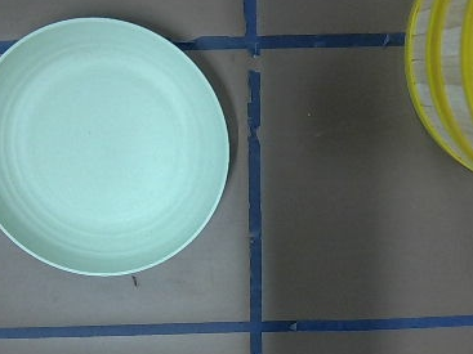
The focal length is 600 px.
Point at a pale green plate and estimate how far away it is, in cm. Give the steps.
Pixel: (98, 139)
Endpoints: (5, 54), (191, 240)
Span in the image = √((191 − 5)² + (240 − 54)²) = 263 px
Physical span ≈ 20.0 cm
Distance = focal length × physical span ÷ span in the image = 600 × 20.0 ÷ 263 = 45.6 cm
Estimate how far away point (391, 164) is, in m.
0.49
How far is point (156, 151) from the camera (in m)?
0.48
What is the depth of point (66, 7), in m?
0.47
